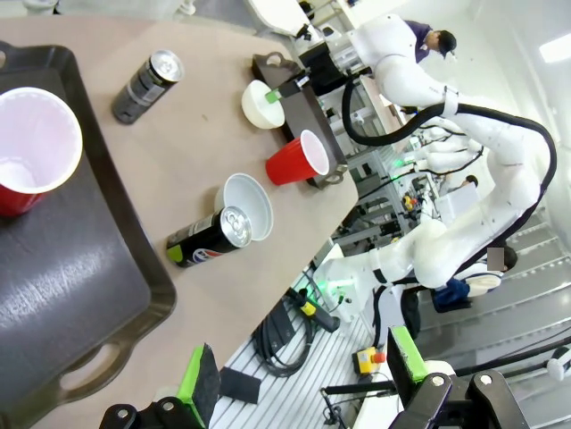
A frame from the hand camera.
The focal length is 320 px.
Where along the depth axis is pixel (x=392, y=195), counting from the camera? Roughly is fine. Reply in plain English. 2.3 meters.
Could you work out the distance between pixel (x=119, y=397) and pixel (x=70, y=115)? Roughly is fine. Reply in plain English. Straight line: 0.3 meters.
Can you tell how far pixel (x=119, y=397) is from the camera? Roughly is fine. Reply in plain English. Roughly 0.3 meters from the viewpoint.
